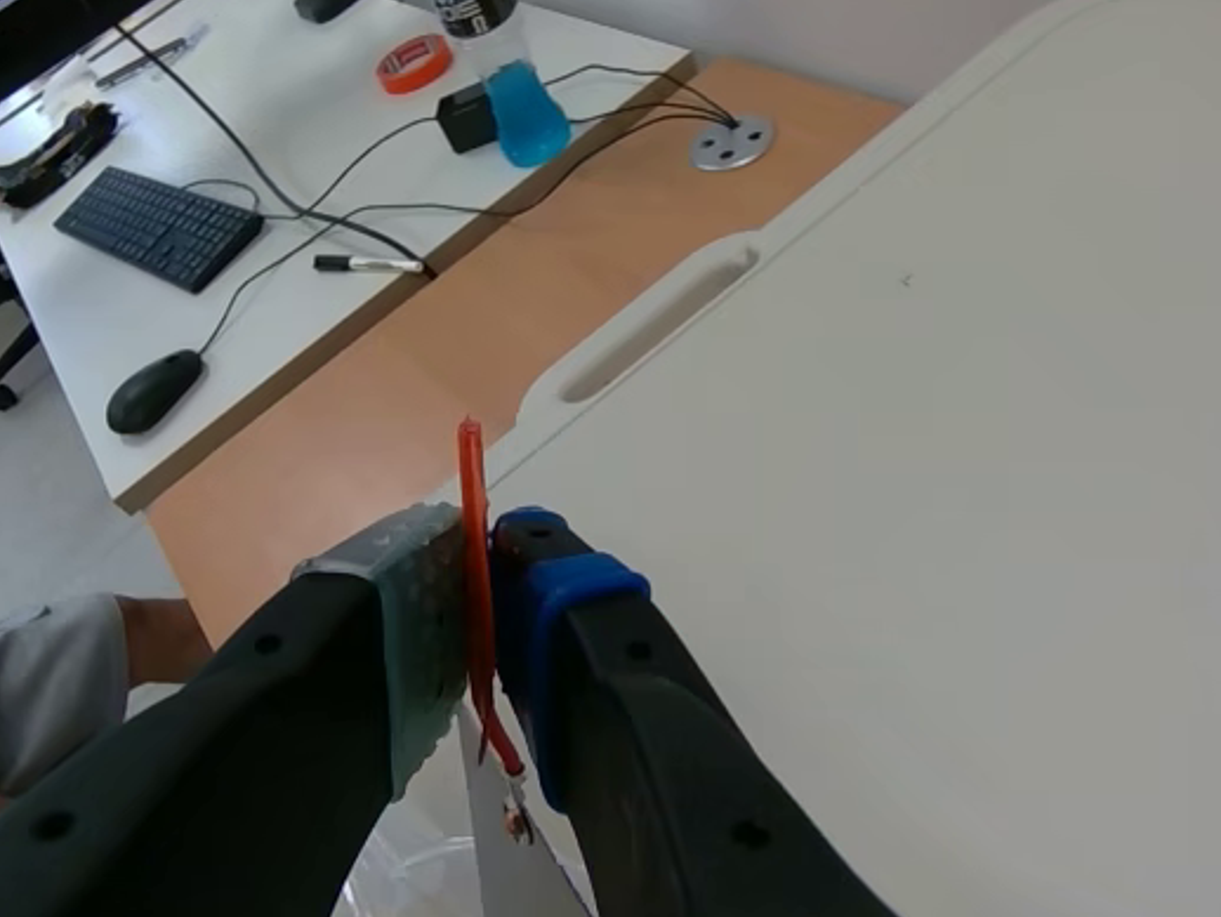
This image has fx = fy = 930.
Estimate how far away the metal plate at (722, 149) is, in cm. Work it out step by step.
Real size ≈ 7.1 cm
Edges: (692, 156), (773, 131)
Size in pixels = √((773 − 692)² + (156 − 131)²) = 85 px
Depth = focal length × real size ÷ size in pixels = 930 × 7.1 ÷ 85 = 77.7 cm
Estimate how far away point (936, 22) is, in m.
0.670
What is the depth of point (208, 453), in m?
0.824
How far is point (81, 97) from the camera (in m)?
1.420
